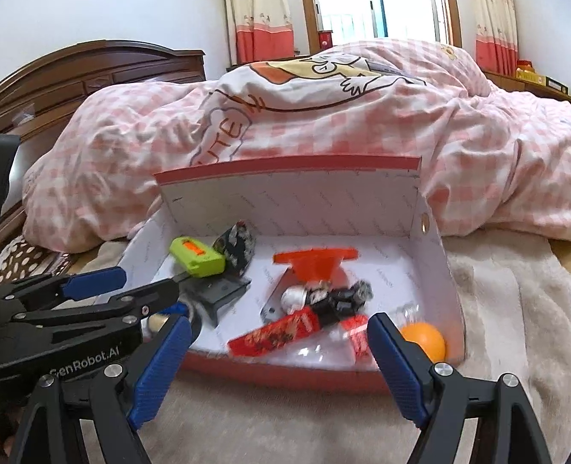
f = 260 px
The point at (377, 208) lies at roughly 24.5 cm from the camera.
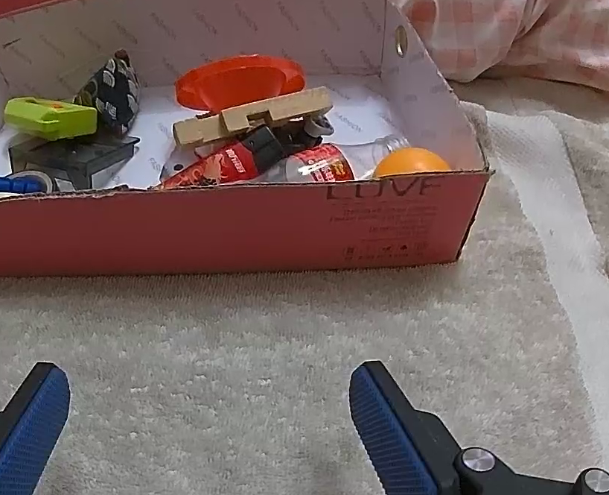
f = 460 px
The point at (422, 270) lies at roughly 19.5 cm from the camera.
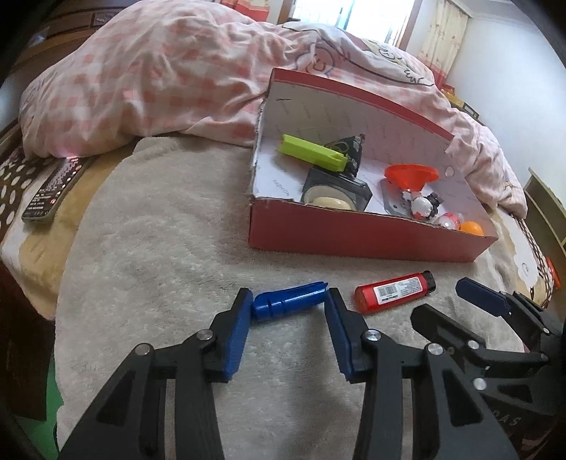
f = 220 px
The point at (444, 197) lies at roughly 26.3 cm from the camera.
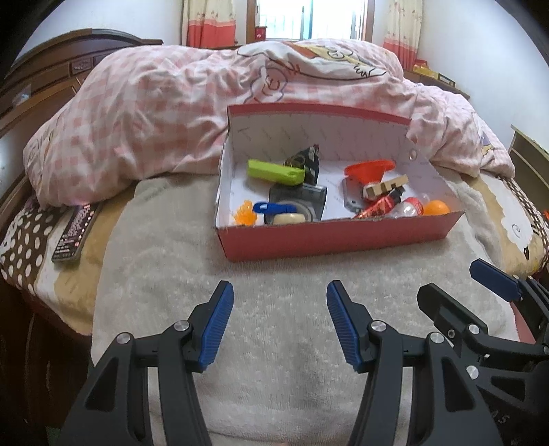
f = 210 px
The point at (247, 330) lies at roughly 14.9 cm from the camera.
